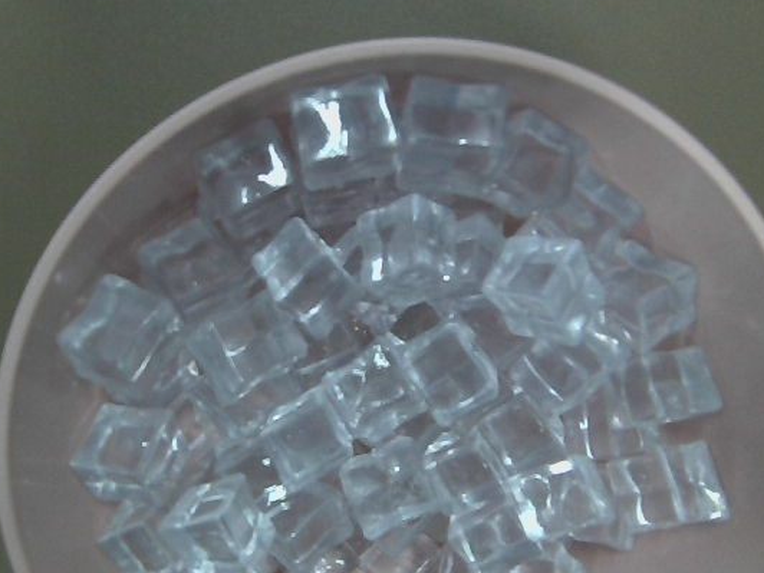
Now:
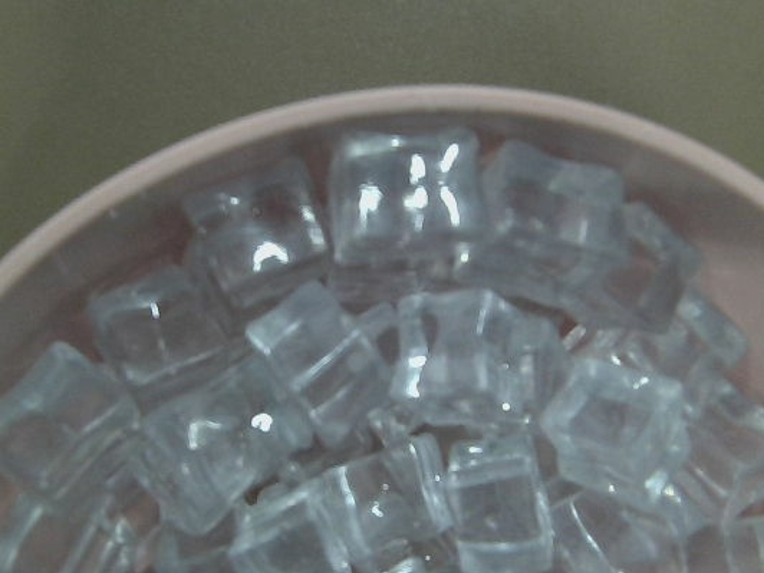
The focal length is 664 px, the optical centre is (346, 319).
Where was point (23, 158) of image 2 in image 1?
[60, 156]
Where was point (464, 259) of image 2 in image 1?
[399, 171]
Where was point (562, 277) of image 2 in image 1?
[481, 174]
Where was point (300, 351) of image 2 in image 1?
[291, 266]
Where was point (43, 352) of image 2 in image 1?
[99, 282]
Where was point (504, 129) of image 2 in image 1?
[412, 68]
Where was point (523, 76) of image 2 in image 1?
[455, 22]
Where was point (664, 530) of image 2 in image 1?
[602, 370]
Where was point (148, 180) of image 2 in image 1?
[156, 144]
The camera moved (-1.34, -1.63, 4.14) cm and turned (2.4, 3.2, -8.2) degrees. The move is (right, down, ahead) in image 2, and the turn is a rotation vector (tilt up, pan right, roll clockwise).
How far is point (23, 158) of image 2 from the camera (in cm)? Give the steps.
In image 1: (60, 156)
Lens distortion: small
Corrected for the turn = (60, 156) rotated by (-2.4, -3.2, 8.2) degrees = (43, 139)
Disparity in x = 43 - 23 = 20 px
Pixels from centre = 43 - 346 = -303 px
Depth = (focal length * move right - pixels from centre * move ahead) / disparity = (664 * (-1.34) - (-303) * 4.14) / 20 = (-889.76 - (-1254.42)) / 20 = 364.66 / 20 = 18.2 cm
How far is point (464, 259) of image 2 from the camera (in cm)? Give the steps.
In image 1: (399, 171)
Lens distortion: small
Corrected for the turn = (399, 171) rotated by (-2.4, -3.2, 8.2) degrees = (380, 207)
Disparity in x = 380 - 464 = -84 px
Pixels from centre = 380 - 346 = 34 px
Depth = (focal length * move right - pixels from centre * move ahead) / disparity = (664 * (-1.34) - 34 * 4.14) / (-84) = (-889.76 - 140.76) / (-84) = -1030.52 / (-84) = 12.3 cm
